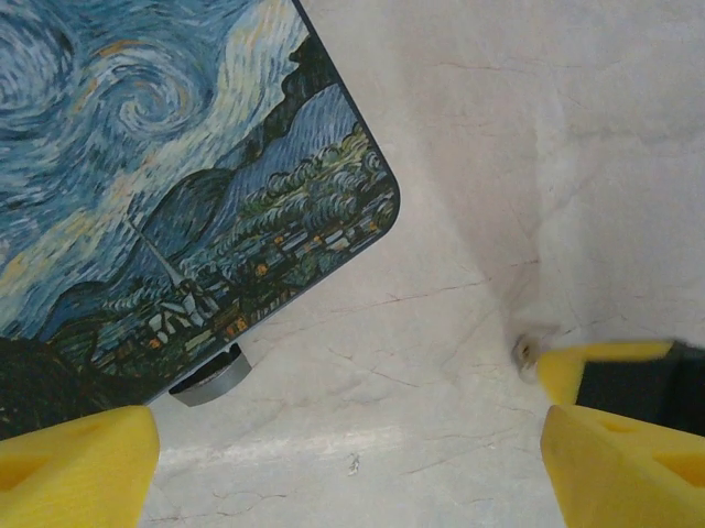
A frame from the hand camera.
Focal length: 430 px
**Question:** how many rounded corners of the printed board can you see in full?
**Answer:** you can see one rounded corner.

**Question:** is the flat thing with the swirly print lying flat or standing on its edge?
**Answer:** lying flat

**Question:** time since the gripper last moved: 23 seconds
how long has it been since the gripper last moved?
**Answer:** it's been 23 seconds since the gripper last moved.

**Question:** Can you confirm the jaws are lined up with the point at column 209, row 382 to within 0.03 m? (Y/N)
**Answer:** N

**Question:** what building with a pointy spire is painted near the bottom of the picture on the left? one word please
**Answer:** church

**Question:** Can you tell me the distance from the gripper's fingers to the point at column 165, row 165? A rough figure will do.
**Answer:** about 0.08 m

